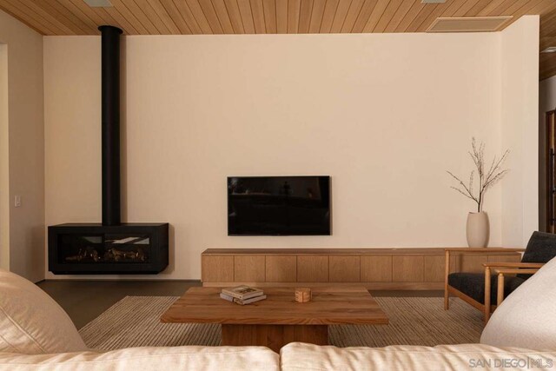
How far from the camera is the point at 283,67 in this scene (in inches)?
203

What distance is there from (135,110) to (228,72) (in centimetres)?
121

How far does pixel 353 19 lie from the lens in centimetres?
468

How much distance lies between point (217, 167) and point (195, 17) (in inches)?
66.0

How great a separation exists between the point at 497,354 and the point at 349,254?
12.7ft

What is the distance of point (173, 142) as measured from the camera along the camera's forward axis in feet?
17.0

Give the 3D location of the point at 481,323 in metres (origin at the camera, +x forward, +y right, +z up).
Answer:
(3.53, 1.66, -1.13)

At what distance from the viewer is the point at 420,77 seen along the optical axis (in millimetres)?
5117

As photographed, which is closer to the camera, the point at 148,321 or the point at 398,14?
the point at 148,321

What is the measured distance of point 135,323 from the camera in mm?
3574

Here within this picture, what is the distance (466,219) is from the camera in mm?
5023

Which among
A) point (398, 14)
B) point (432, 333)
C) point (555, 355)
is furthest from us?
point (398, 14)

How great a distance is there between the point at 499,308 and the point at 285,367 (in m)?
1.28

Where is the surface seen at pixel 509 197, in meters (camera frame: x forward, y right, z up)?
(4.89, 2.62, -0.14)

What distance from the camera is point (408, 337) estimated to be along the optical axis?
321 cm

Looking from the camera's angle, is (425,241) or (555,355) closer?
(555,355)

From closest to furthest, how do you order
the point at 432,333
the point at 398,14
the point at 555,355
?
the point at 555,355
the point at 432,333
the point at 398,14

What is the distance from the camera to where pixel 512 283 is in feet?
10.7

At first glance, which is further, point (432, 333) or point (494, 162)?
point (494, 162)

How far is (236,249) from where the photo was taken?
198 inches

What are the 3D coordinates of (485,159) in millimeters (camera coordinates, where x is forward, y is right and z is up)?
(5098, 2442, 307)

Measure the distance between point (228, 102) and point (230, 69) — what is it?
0.39 m

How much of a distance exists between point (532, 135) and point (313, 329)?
355 cm
